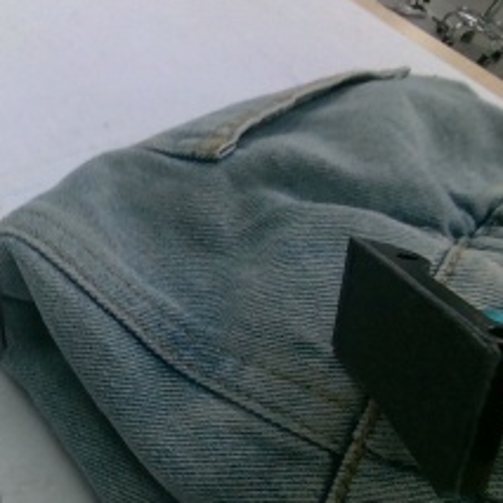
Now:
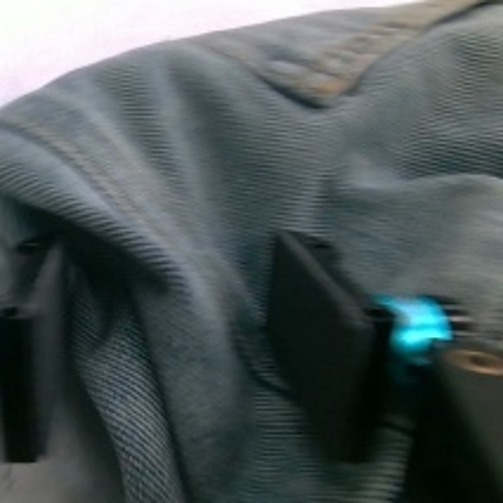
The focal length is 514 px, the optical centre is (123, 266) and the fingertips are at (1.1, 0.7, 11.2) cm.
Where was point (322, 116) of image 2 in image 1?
[220, 169]
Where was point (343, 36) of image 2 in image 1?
[236, 113]
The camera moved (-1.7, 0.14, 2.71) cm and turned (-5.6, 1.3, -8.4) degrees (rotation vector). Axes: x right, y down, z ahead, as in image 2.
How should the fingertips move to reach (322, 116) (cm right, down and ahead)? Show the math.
Same point in image 1: (220, 169)
Lens distortion: small
Corrected for the turn = (220, 169) rotated by (5.6, -1.3, 8.4) degrees = (227, 131)
Shift in x = 227 - 322 = -95 px
Pixels from centre = 227 - 123 = 104 px
Depth = (focal length * move right - pixels from centre * move ahead) / shift = (514 * (-1.7) - 104 * 2.71) / (-95) = (-873.8 - 281.84) / (-95) = -1155.64 / (-95) = 12.2 cm
Right of the camera = (x - centre x) * depth / focal length = (322 - 123) * 12.2 / 514 = 4.7 cm
Down from the camera = (y - centre y) * depth / focal length = (116 - 266) * 12.2 / 514 = -3.6 cm
From the fingertips = (right, down, depth) - fingertips = (4.7, -3.6, 12.2) - (1.1, 0.7, 11.2) = (3.6, -4.3, 1.0) cm
Would closing now pinch that exact spot? no
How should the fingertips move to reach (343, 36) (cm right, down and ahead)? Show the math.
Same point in image 1: (236, 113)
Lens distortion: small
Corrected for the turn = (236, 113) rotated by (5.6, -1.3, 8.4) degrees = (253, 76)
Shift in x = 253 - 343 = -90 px
Pixels from centre = 253 - 123 = 130 px
Depth = (focal length * move right - pixels from centre * move ahead) / shift = (514 * (-1.7) - 130 * 2.71) / (-90) = (-873.8 - 352.3) / (-90) = -1226.1 / (-90) = 13.6 cm
Right of the camera = (x - centre x) * depth / focal length = (343 - 123) * 13.6 / 514 = 5.8 cm
Down from the camera = (y - centre y) * depth / focal length = (36 - 266) * 13.6 / 514 = -6.1 cm
From the fingertips = (right, down, depth) - fingertips = (5.8, -6.1, 13.6) - (1.1, 0.7, 11.2) = (4.7, -6.8, 2.4) cm
Would closing now pinch that exact spot? no
